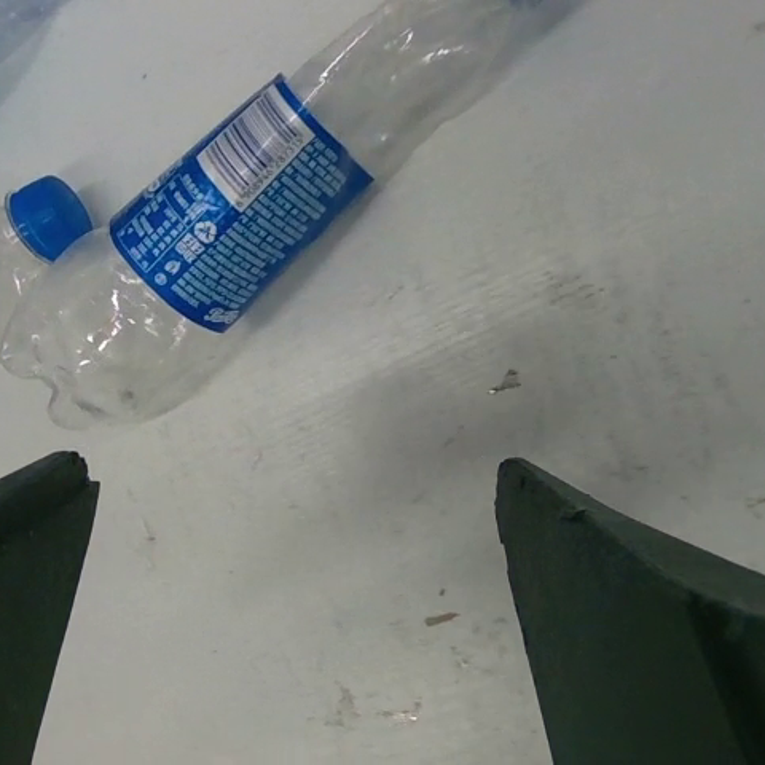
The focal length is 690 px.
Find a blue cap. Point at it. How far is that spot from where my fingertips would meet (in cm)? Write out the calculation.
Where the fingertips would meet: pixel (289, 469), depth ≈ 14.9 cm
Blue cap: pixel (47, 214), depth ≈ 26.2 cm
Ahead = object depth − fingertip depth = 26.2 − 14.9 = 11.3 cm
Right of the fingertips ≈ -9.7 cm
Down from the fingertips ≈ -8.4 cm
Distance = √(ahead² + right² + down²) = √(11.3² + (-9.7)² + (-8.4)²) = 17.1 cm
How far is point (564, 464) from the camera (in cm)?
24.4
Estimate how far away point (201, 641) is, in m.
0.288
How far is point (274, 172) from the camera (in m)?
0.207
